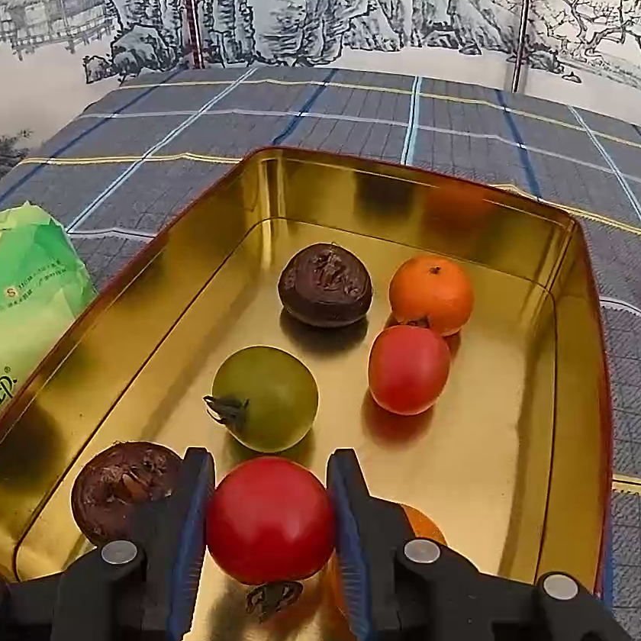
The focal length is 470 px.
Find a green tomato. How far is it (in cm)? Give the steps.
Position in the image: (266, 397)
Edges: (225, 359), (305, 436)
Span in pixels = sqrt((305 - 225)^2 + (436 - 359)^2) = 111 px
Physical span ≈ 3.8 cm
Distance = focal length * physical span / span in pixels = 470 * 3.8 / 111 = 16.1 cm
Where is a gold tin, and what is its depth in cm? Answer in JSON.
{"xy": [571, 313], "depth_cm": 18.3}
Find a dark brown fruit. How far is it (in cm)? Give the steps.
Position in the image: (326, 284)
Edges: (285, 267), (369, 309)
Span in pixels = sqrt((369 - 285)^2 + (309 - 267)^2) = 94 px
Physical span ≈ 4.2 cm
Distance = focal length * physical span / span in pixels = 470 * 4.2 / 94 = 21.0 cm
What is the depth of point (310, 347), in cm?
20.7
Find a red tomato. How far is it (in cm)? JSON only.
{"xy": [270, 520], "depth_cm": 9.2}
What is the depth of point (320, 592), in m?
0.14
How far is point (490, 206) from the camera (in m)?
0.21
